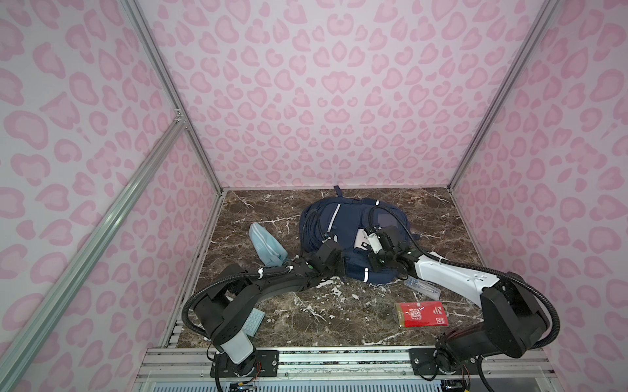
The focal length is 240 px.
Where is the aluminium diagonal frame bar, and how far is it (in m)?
(178, 122), 0.913 m
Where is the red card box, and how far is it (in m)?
(410, 315), 0.835 m
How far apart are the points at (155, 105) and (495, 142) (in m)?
1.261
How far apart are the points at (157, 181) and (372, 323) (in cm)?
88.1
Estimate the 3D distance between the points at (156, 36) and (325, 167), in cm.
75.7
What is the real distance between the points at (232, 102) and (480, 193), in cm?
109.8
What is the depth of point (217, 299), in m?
0.479
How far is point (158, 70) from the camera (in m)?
0.808
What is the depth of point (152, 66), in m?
0.799
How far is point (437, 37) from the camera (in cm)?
78.5
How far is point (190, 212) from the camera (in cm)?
104.6
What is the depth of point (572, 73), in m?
0.675
